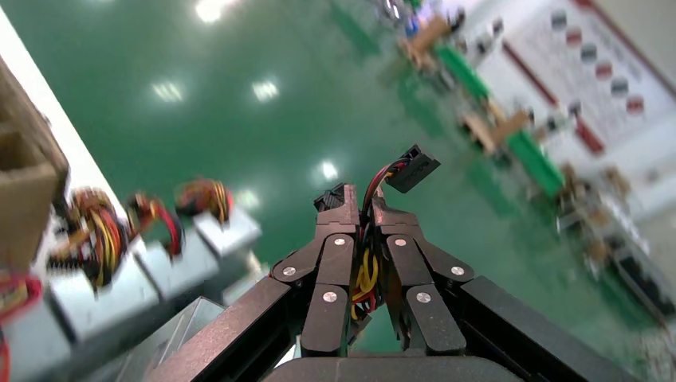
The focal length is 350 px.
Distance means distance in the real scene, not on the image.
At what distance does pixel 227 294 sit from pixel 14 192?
0.273 meters

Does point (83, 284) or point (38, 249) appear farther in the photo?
point (38, 249)

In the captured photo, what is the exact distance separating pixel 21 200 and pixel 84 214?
0.253 feet

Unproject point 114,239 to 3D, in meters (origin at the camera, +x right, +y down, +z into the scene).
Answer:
(-0.247, 0.048, 0.377)

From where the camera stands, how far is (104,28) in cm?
197.3

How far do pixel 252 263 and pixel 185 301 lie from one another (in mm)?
116

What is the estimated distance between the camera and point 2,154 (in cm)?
42.5

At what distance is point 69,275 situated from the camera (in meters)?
0.353

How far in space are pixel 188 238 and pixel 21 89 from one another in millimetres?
283

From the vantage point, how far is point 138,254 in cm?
40.2

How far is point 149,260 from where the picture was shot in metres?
0.404

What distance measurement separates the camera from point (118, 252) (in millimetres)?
377

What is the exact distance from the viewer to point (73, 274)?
35.6cm

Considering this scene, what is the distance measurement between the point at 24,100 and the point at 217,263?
0.313 meters

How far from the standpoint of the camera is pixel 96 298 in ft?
1.165

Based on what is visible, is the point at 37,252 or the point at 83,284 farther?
the point at 37,252

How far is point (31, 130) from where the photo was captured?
1.389 ft

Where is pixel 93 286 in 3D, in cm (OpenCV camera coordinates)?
(-25.7, 9.5, 35.9)

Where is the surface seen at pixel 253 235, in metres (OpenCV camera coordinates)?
(-0.125, 0.058, 0.500)

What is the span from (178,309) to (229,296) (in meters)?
0.076
